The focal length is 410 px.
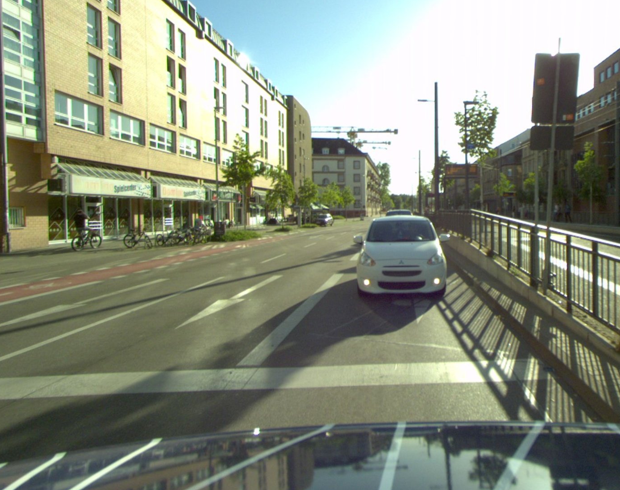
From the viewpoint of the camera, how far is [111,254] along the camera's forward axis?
70.0 feet

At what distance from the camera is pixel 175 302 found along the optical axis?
9.18m

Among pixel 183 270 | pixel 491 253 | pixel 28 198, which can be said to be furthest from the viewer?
pixel 28 198

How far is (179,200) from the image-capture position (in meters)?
36.7

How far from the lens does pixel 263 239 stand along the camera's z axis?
29.6 metres

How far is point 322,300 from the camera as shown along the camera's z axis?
820cm

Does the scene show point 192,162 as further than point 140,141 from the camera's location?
Yes

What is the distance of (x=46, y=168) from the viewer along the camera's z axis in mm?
23808

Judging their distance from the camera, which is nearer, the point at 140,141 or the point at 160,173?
the point at 140,141

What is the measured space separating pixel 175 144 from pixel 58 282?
23.0m

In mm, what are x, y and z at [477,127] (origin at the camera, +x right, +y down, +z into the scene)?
(6531, -4546, 14572)

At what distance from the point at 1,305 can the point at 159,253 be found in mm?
11637

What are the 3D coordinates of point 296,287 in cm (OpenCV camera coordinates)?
(-18, 97, 987)

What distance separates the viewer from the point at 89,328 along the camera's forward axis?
7505mm

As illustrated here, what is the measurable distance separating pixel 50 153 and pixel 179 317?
19.7m

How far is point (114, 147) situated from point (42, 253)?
8.75 meters

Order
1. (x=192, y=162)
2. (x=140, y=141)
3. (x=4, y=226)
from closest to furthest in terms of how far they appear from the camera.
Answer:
(x=4, y=226) < (x=140, y=141) < (x=192, y=162)

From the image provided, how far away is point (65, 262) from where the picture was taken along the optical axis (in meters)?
18.7

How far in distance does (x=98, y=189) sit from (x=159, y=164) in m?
6.94

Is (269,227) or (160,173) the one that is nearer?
(160,173)

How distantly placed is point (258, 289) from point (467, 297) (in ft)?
15.4

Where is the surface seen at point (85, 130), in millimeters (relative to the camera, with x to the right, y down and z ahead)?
(-11928, -6468, 25791)

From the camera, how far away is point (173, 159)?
3387cm
